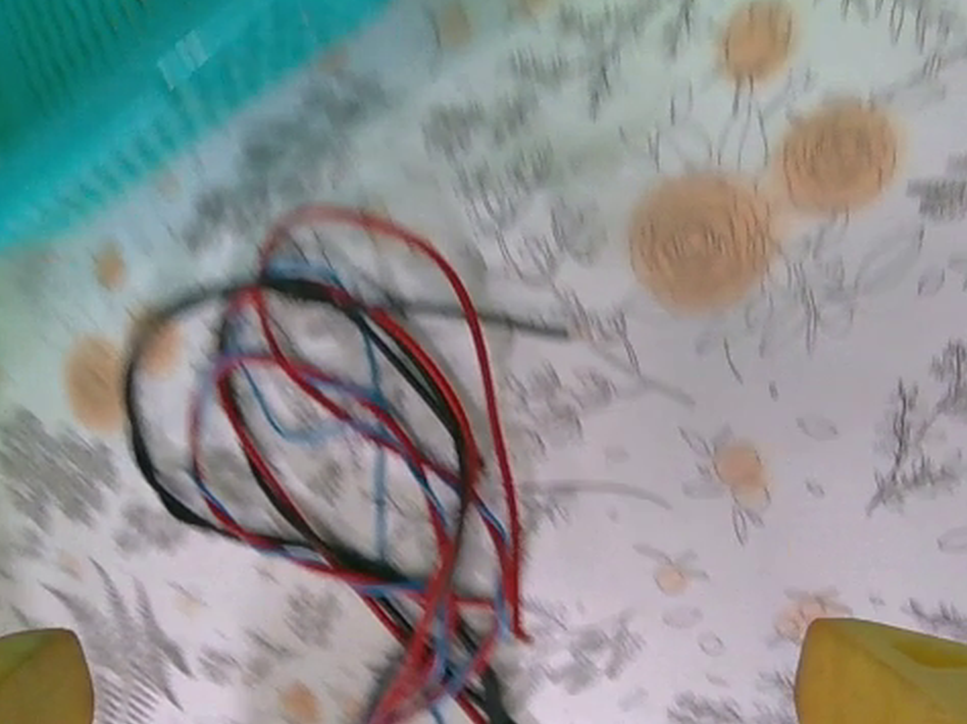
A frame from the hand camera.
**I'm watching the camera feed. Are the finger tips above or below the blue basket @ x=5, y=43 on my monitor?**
below

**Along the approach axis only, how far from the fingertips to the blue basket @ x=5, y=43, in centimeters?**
30.2 cm

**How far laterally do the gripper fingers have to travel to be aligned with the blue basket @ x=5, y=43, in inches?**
left by 7.3 in

